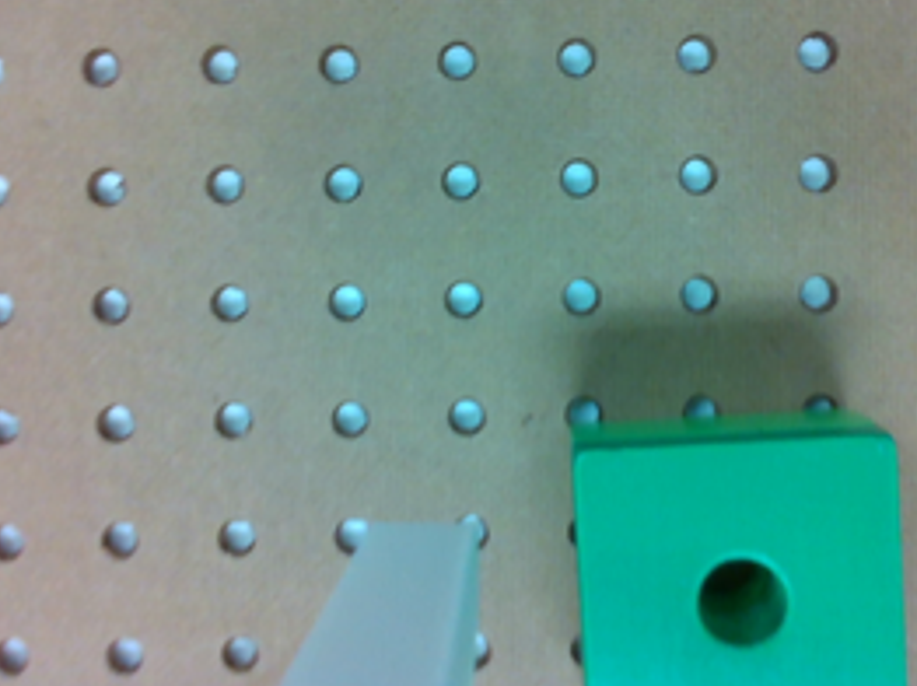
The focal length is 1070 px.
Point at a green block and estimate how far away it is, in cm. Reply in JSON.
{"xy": [740, 537], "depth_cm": 19.5}
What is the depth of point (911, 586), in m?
0.23
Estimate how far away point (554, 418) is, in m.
0.23
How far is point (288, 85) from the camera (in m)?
0.23
